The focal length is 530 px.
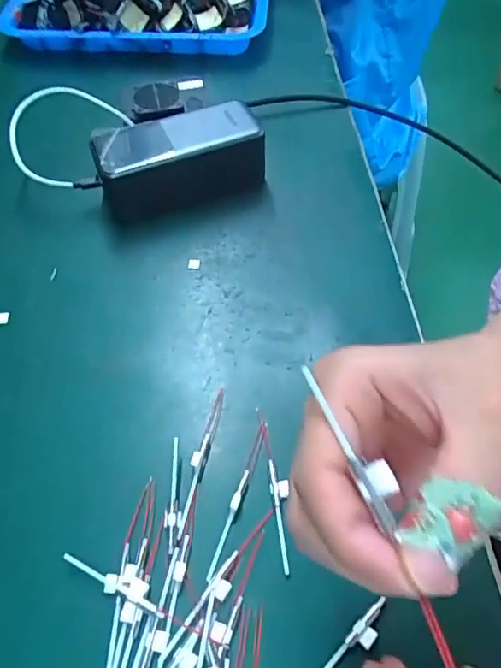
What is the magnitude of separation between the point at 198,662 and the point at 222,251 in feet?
0.868

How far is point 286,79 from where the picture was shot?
0.498 m

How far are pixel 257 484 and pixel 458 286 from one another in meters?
1.178

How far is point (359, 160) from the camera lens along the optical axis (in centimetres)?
46.1

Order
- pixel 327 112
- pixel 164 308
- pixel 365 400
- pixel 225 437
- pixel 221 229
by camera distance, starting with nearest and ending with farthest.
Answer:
pixel 365 400 → pixel 225 437 → pixel 164 308 → pixel 221 229 → pixel 327 112

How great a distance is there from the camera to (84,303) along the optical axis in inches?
14.86

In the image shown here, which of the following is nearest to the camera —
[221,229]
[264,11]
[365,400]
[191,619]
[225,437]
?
[365,400]

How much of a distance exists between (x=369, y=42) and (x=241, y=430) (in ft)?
2.167

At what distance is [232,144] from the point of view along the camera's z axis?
0.404 m

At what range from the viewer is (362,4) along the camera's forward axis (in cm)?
72.7

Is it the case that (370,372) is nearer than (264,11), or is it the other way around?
(370,372)

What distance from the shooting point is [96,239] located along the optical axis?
0.412 meters

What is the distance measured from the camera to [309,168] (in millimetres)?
463

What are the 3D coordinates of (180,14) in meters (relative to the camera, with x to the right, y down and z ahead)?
(-0.071, -0.327, 0.533)

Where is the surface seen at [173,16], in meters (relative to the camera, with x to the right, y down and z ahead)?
(-0.080, -0.333, 0.545)

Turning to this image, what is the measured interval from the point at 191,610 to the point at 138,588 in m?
0.029

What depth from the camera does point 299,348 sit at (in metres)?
0.353

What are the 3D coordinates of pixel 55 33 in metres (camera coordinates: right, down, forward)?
(-0.200, -0.308, 0.534)

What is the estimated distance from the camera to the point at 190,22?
21.33 inches

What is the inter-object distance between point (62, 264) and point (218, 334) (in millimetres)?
135

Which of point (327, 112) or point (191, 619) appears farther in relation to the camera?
point (327, 112)

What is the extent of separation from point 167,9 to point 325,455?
554mm

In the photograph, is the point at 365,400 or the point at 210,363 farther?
the point at 210,363
